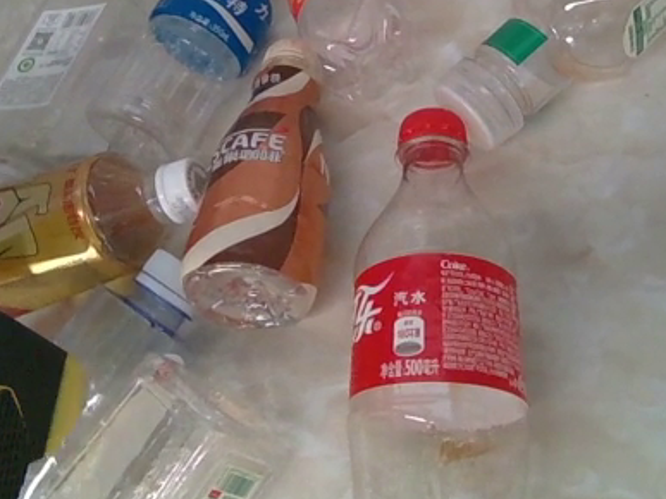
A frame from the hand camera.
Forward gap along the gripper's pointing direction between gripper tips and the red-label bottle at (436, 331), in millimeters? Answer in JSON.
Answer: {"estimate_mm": 105}
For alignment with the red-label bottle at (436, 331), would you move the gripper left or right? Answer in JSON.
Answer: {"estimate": "right"}
